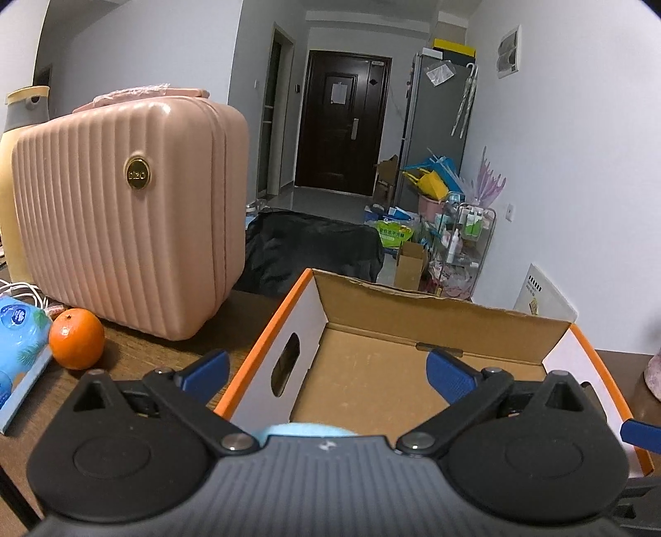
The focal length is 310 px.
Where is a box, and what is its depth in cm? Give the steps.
Position in the image: (412, 256)
Edge pixels: (396, 263), (423, 269)
Apparent size = √((423 − 396)² + (269 − 263)²) = 28 px
Physical size ≈ 17.1 cm
Depth = focal length × physical size / apparent size = 310 × 17.1 / 28 = 189.3 cm
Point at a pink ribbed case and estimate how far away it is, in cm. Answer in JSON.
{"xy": [155, 258], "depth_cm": 22.9}
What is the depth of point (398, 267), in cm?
189.1
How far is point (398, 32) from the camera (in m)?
3.208
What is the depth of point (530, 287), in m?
1.109
